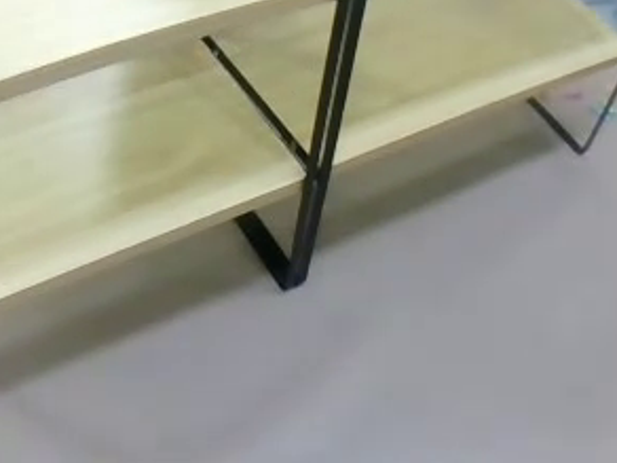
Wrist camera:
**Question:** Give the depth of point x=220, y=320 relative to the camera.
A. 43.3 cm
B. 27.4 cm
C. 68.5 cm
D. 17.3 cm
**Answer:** C

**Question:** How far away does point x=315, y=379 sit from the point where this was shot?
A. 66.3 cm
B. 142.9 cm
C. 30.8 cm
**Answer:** A

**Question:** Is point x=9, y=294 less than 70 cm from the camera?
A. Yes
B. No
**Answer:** A

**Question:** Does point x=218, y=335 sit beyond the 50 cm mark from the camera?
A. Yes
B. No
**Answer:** A

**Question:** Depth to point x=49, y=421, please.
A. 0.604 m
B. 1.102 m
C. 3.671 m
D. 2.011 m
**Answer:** A

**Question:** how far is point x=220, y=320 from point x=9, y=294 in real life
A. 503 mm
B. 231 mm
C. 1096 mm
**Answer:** B

